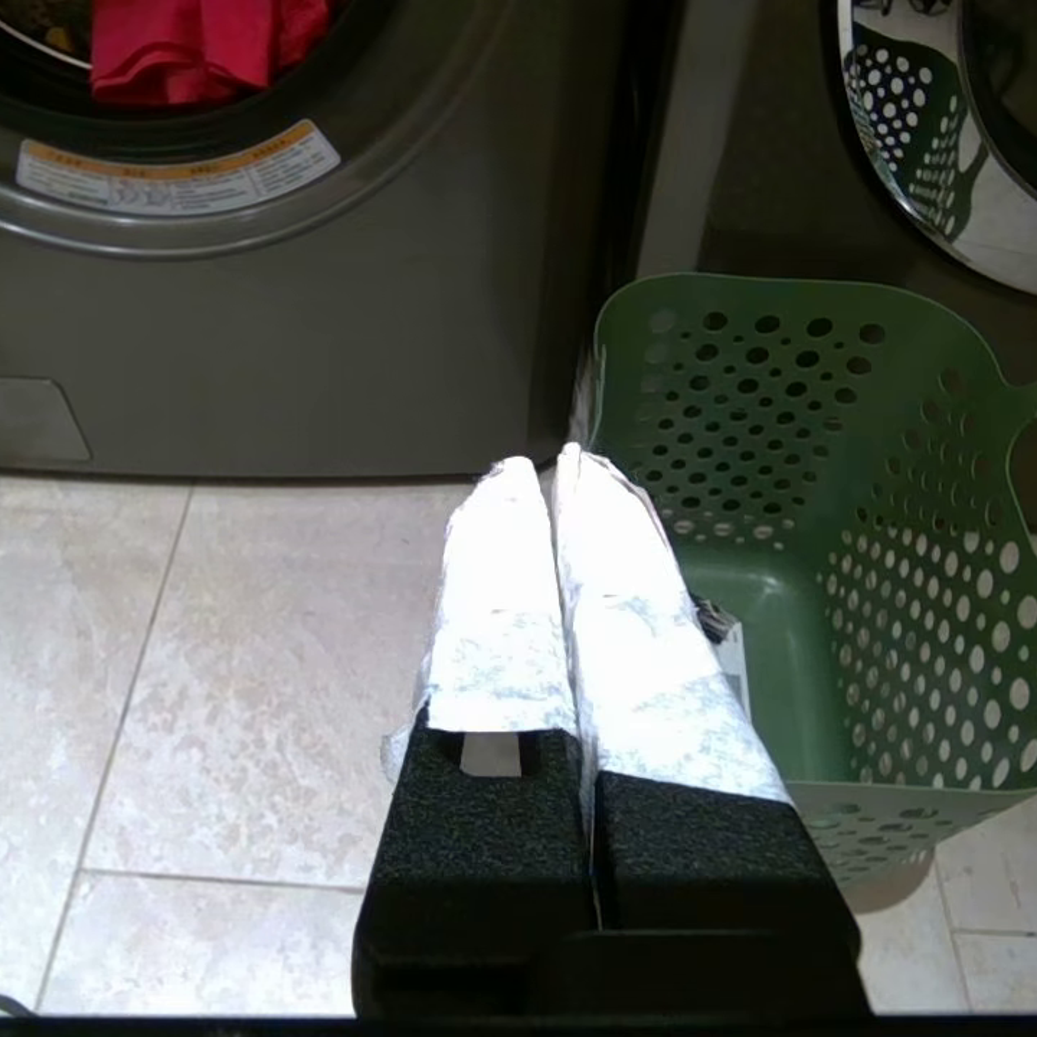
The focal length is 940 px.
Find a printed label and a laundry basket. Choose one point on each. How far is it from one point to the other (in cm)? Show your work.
Printed label: at (213, 185), depth ≈ 70.5 cm
Laundry basket: at (815, 415), depth ≈ 75.3 cm
Offset in the image plane ≈ 50.3 cm
Depth offset = 75.3 − 70.5 = 4.8 cm
Straight-line distance = √(offset in the image plane² + depth offset²) = √(50.3² + 4.8²) = 50.5 cm
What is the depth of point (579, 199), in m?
0.70
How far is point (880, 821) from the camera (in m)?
0.50
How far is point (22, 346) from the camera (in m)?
0.80
